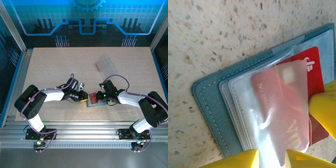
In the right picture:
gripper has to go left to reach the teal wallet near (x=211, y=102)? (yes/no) Yes.
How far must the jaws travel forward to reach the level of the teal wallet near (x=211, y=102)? About 0.3 in.
